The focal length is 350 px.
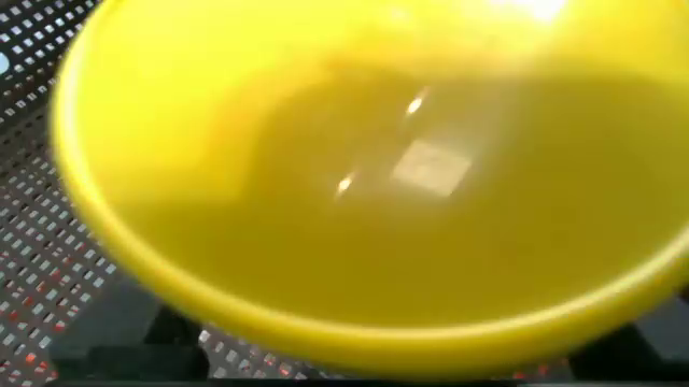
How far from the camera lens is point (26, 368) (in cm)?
20.1

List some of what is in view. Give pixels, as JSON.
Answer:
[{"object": "yellow lid", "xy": [366, 184]}]

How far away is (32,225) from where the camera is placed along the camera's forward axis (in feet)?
0.78
